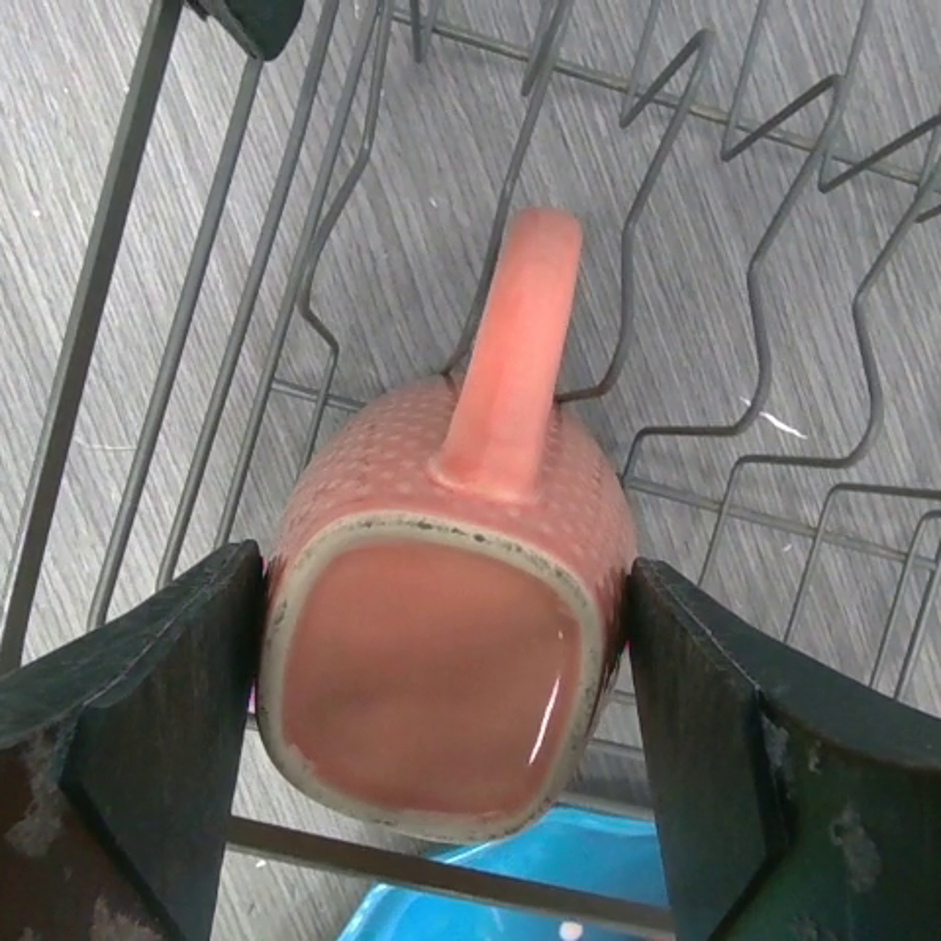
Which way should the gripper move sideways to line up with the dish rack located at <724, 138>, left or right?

right

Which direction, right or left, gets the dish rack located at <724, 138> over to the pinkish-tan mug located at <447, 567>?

left

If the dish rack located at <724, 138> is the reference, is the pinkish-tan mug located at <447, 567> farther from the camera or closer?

closer

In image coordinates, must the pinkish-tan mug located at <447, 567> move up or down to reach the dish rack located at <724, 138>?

up

